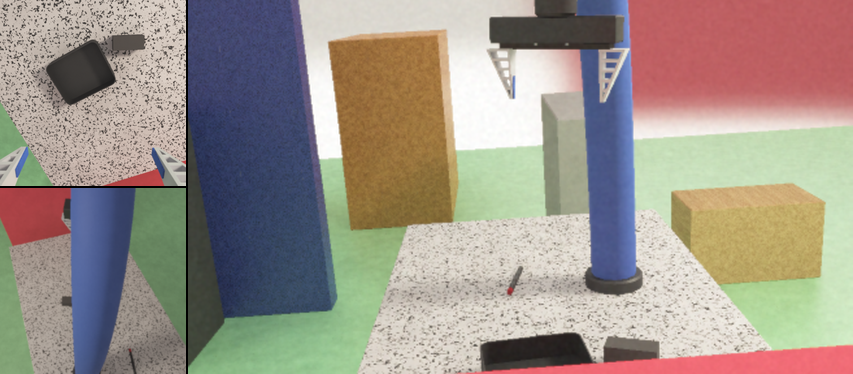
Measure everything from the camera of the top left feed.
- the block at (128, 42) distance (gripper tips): 0.31 m
